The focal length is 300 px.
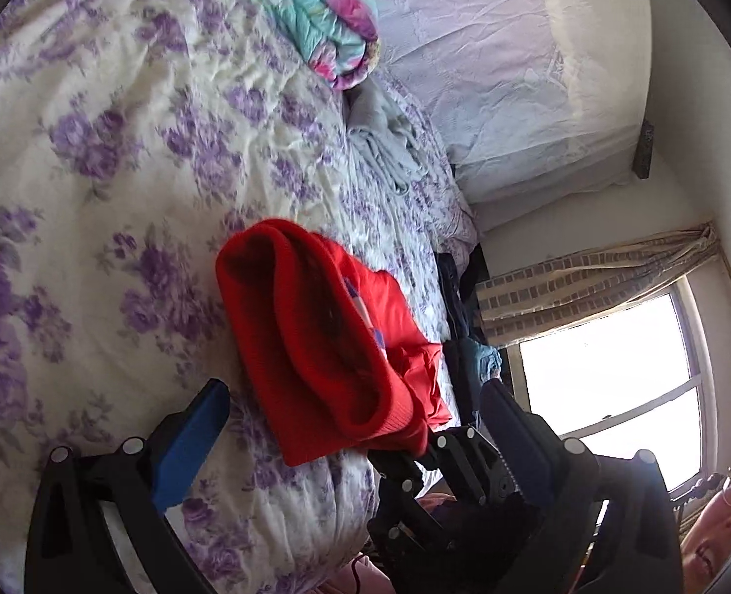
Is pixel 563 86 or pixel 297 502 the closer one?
pixel 297 502

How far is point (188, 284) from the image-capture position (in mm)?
113

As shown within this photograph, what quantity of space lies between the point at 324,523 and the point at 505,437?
128 millimetres

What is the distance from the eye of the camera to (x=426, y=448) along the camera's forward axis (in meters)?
0.143

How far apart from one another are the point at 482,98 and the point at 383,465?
97.5cm

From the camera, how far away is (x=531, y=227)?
124.9cm

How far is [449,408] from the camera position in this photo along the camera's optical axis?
0.613 meters

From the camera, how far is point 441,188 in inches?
37.37

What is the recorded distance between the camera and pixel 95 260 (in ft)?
0.239

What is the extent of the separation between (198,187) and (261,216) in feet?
0.180

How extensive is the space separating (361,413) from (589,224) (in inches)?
59.61

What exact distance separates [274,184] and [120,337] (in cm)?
16.1

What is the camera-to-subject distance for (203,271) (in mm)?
124

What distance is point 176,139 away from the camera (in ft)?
0.383

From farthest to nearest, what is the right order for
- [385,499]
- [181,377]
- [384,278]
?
[384,278] > [385,499] > [181,377]

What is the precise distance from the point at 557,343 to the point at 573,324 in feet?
0.548

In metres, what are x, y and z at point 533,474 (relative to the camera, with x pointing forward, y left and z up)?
(0.065, -0.047, -0.049)

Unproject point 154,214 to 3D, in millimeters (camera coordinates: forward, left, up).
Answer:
(101, 87, 35)

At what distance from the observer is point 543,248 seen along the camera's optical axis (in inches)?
47.61

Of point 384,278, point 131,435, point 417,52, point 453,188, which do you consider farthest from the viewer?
point 453,188

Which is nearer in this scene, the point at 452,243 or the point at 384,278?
the point at 384,278

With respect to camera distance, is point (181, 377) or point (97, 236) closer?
point (97, 236)

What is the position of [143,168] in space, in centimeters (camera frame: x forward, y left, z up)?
(9.7, 9.5, 5.6)
